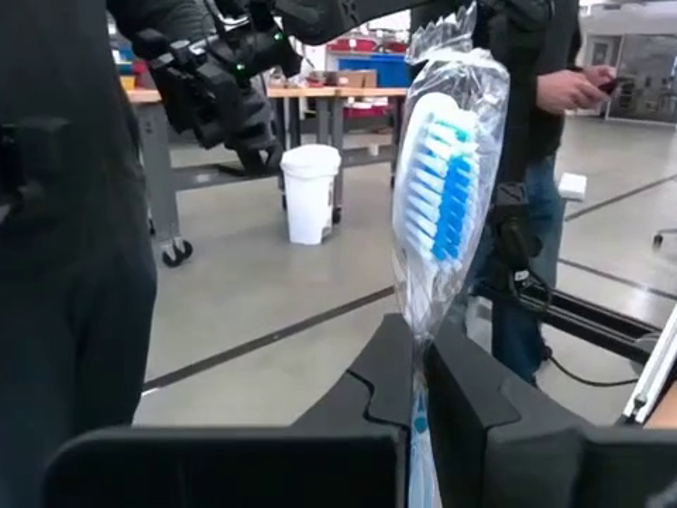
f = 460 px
Question: How far from the camera would you say the surface at (631, 164) is?
Answer: 15.7 feet.

Question: How far from the camera would you say the surface at (241, 319) is?
Answer: 7.1 feet.

Question: How far from the camera would you say the surface at (385, 392) is?
Answer: 0.2 feet.

Question: How far from the camera would you say the surface at (484, 295) is?
Answer: 2.2 feet.

Question: How far from the camera would you say the surface at (626, 143) is?
Answer: 16.7 feet.

